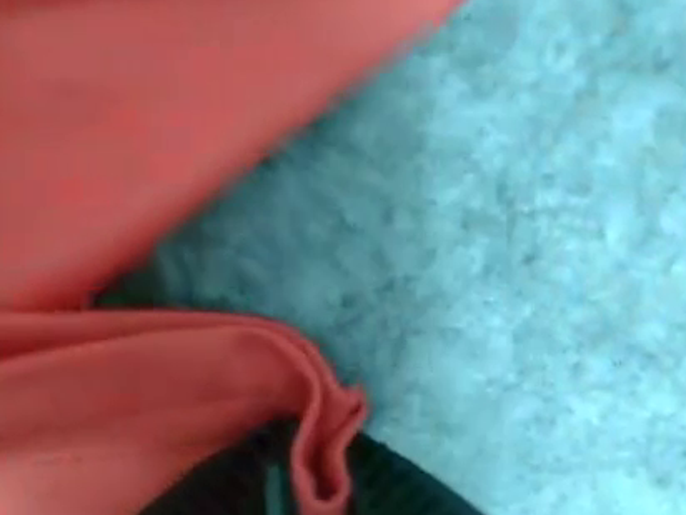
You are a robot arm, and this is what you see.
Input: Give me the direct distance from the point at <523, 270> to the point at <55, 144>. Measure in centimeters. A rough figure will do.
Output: 7 centimeters.
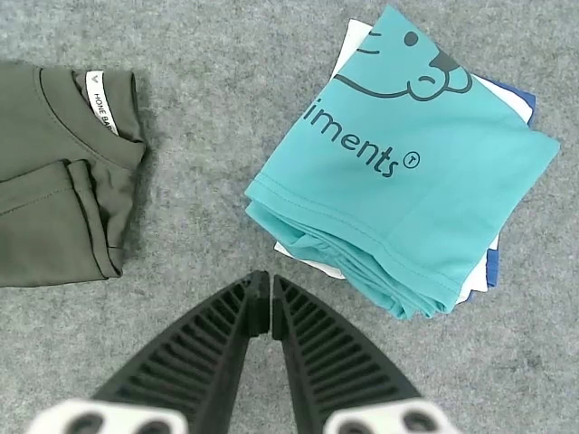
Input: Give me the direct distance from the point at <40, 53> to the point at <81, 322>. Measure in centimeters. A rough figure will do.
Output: 18 centimeters.
